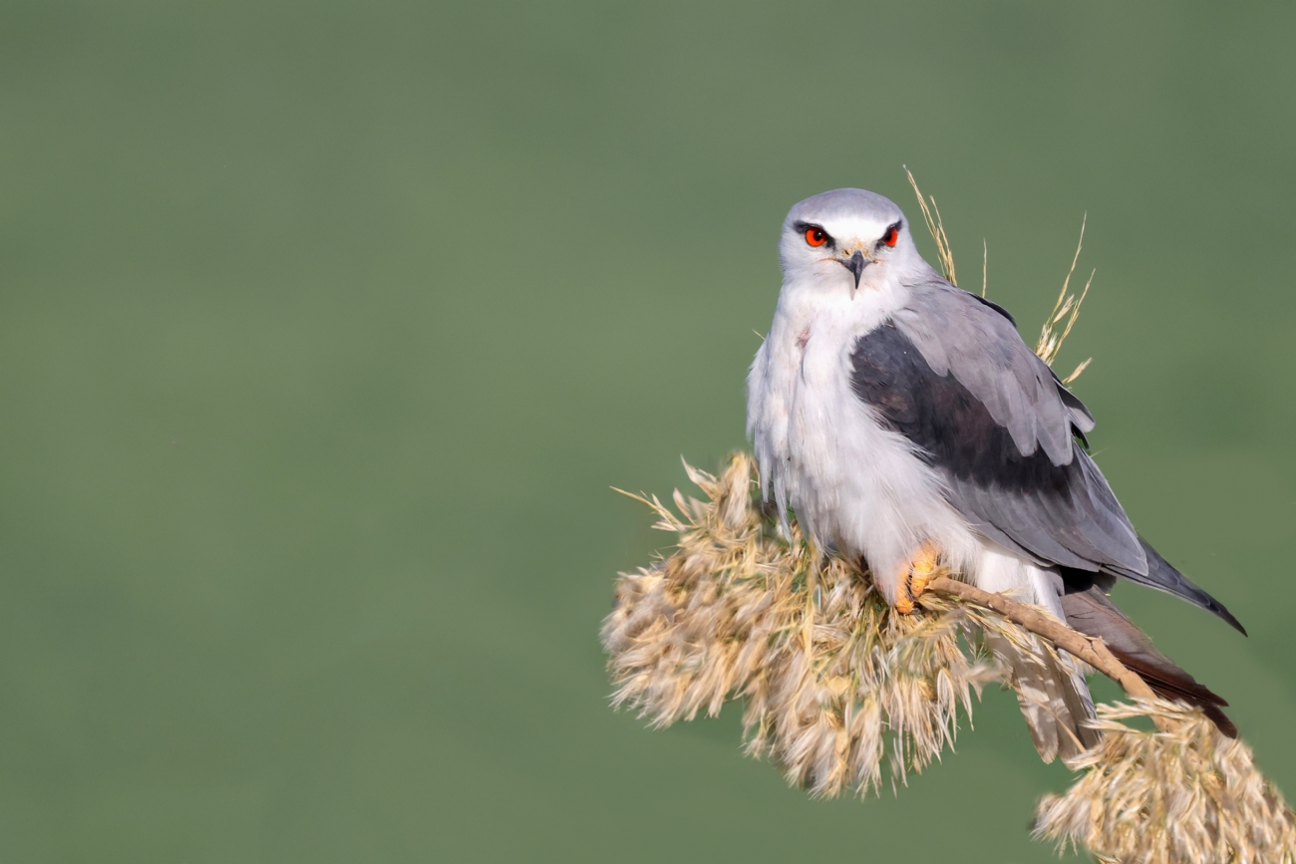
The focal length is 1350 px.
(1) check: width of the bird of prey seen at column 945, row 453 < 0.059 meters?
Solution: No.
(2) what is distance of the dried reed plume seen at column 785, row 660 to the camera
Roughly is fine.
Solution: Around 53 centimeters.
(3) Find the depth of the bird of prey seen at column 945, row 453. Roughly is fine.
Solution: Around 61 centimeters.
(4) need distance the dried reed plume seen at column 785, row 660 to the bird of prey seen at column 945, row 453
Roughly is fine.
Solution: Around 14 centimeters.
